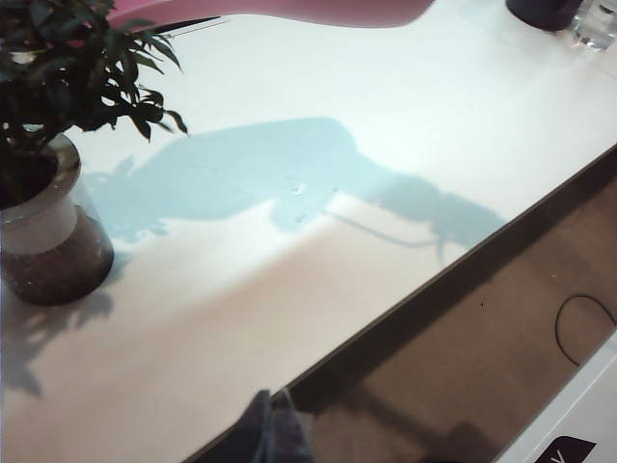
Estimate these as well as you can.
Sideways, where's the pink handle located at 384,16 compared to the fingertips? Use mm. Digits only. Count right as positive.
67

Using the camera on my hand, how far up or down is the pink handle located at 384,16 from where I point? Use mm. Digits only. Count down as positive.
-57

To center the potted plant located at 69,67 on the gripper's axis, what sideways and vertical motion is required? Use mm. Digits only. Use signs: + is right and down.
[-119, -44]

